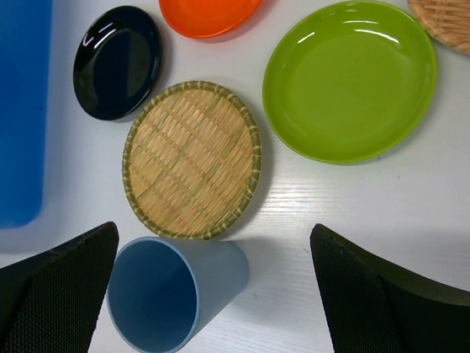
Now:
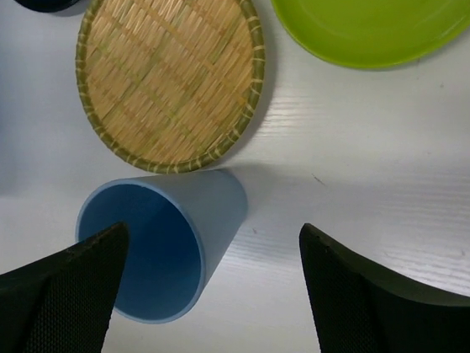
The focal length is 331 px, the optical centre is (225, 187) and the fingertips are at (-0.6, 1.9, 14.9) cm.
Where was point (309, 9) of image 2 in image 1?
[294, 121]
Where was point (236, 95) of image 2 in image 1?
[240, 182]
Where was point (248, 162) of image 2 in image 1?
[250, 236]
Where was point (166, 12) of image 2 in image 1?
[192, 121]
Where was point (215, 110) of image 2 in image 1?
[224, 193]
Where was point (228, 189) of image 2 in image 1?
[232, 257]
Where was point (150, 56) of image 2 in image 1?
[178, 152]
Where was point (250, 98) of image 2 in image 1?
[250, 184]
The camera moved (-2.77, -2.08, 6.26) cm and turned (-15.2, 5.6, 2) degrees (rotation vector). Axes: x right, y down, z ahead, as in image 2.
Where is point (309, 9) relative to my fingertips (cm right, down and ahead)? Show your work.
In image 1: (294, 121)
Lens distortion: small
Without the rotation = (294, 121) rotated by (15.2, -5.6, -2) degrees = (261, 22)
Shift in x = 261 - 309 = -48 px
Pixels from centre = 261 - 225 = 36 px
Depth = (focal length × move right - pixels from centre × move ahead) / shift = (331 × (-2.77) - 36 × 6.26) / (-48) = (-916.87 - 225.36) / (-48) = -1142.23 / (-48) = 23.8 cm
Right of the camera = (x - centre x) × depth / focal length = (309 - 225) × 23.8 / 331 = 6.0 cm
Down from the camera = (y - centre y) × depth / focal length = (9 - 187) × 23.8 / 331 = -12.8 cm
Offset = (right, down, depth) - fingertips = (6.0, -12.8, 23.8) - (-0.6, 1.9, 14.9) = (6.6, -14.7, 8.9) cm
Between the fingers? no
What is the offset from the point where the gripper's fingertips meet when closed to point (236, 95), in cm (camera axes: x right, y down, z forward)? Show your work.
In image 1: (240, 182)
Lens distortion: small
Without the rotation = (240, 182) rotated by (15.2, -5.6, -2) degrees = (206, 92)
Shift in x = 206 - 236 = -30 px
Pixels from centre = 206 - 225 = -19 px
Depth = (focal length × move right - pixels from centre × move ahead) / shift = (331 × (-2.77) - (-19) × 6.26) / (-30) = (-916.87 - (-118.94)) / (-30) = -797.93 / (-30) = 26.6 cm
Right of the camera = (x - centre x) × depth / focal length = (236 - 225) × 26.6 / 331 = 0.9 cm
Down from the camera = (y - centre y) × depth / focal length = (95 - 187) × 26.6 / 331 = -7.4 cm
Offset = (right, down, depth) - fingertips = (0.9, -7.4, 26.6) - (-0.6, 1.9, 14.9) = (1.5, -9.3, 11.7) cm
Between the fingers? no
